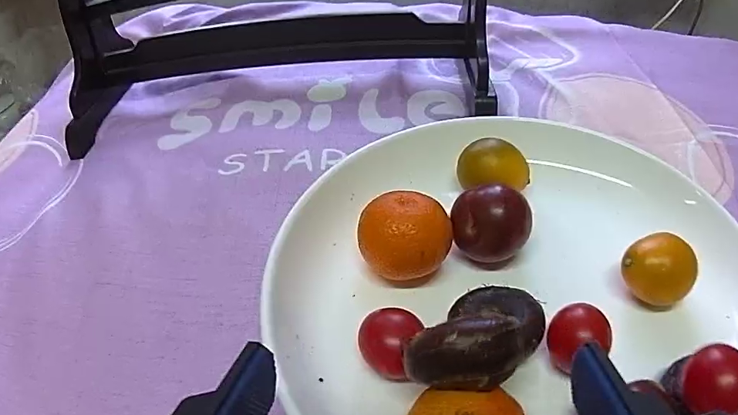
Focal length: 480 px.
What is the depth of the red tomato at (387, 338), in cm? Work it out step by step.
Physical size ≈ 2.7 cm
Edge pixels: (377, 370), (398, 308)
Apparent size = √((398 - 377)² + (370 - 308)²) = 65 px
Depth = focal length × physical size / apparent size = 480 × 2.7 / 65 = 19.9 cm
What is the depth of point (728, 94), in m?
0.38
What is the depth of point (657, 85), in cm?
38.2
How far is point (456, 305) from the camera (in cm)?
20.6
